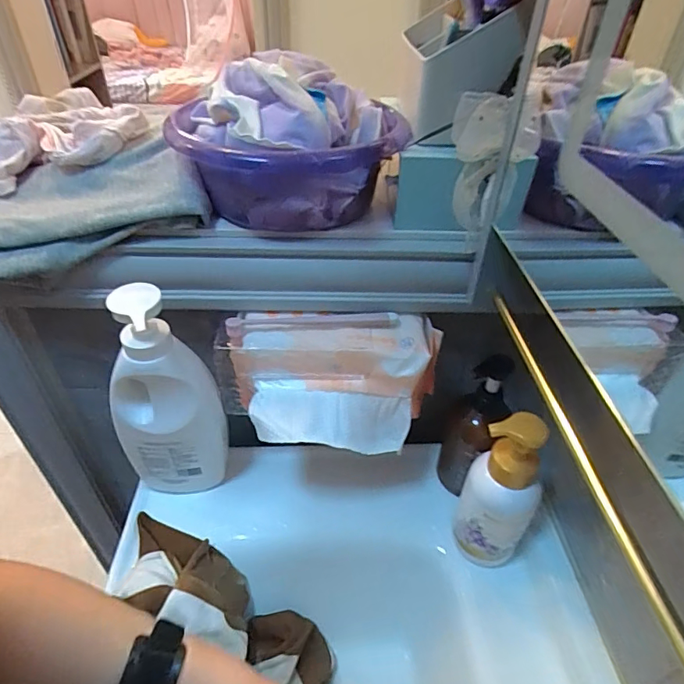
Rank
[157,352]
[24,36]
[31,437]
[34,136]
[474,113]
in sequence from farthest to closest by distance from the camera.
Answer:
[24,36]
[31,437]
[34,136]
[157,352]
[474,113]

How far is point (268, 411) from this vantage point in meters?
0.512

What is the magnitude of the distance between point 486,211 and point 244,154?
0.224m

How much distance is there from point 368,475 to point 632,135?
0.499 m

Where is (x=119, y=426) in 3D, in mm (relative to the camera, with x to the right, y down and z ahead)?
(-243, 93, 515)

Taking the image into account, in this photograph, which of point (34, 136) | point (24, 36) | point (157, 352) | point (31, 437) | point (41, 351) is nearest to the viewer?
point (157, 352)

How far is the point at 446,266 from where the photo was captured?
1.664ft

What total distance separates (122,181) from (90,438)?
397mm

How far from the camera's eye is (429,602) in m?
0.572

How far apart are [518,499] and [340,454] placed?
0.272 m

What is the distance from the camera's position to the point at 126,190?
0.493 m

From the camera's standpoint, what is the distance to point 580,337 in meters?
0.526

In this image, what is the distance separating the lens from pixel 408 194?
1.603 feet

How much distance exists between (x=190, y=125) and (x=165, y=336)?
0.216 metres

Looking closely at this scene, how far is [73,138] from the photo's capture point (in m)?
0.504

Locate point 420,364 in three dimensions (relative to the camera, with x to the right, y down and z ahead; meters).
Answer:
(0.085, 0.024, 0.511)

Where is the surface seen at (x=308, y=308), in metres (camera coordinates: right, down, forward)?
(-0.039, -0.038, 0.535)

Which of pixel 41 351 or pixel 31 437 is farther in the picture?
pixel 31 437

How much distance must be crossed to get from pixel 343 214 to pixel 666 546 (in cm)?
41.2

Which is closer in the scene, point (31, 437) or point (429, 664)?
point (429, 664)

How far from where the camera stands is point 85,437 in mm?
697

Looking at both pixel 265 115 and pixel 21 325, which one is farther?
pixel 21 325

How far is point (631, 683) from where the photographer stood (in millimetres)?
411
